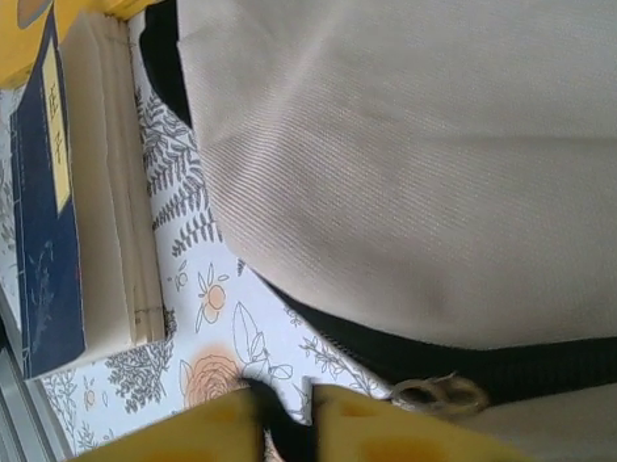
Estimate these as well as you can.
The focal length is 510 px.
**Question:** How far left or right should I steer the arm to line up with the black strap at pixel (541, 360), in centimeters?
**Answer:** 5.8 cm to the right.

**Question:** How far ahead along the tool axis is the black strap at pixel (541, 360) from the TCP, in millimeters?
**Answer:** Approx. 20 mm.

